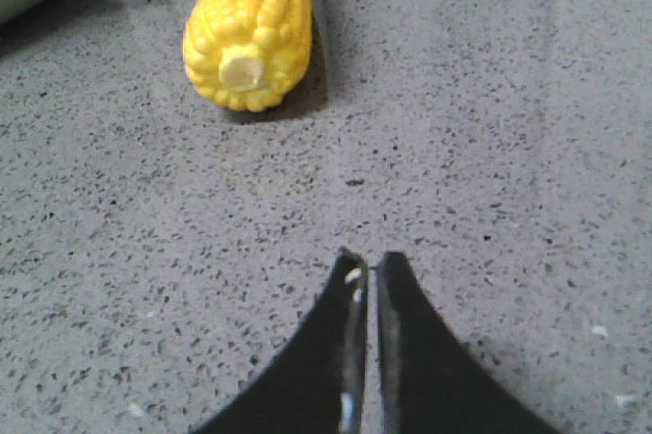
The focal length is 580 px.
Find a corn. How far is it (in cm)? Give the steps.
Pixel: (249, 24)
Edges: (194, 8), (310, 12)
Size in pixels = sqrt((310 - 194)^2 + (12 - 8)^2) = 116 px
Actual size ≈ 4.5 cm
Distance from the camera = focal length * actual size / size in pixels = 580 * 4.5 / 116 = 22.5 cm
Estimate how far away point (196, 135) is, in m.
0.234
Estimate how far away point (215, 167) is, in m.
0.216
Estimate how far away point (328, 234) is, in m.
0.184
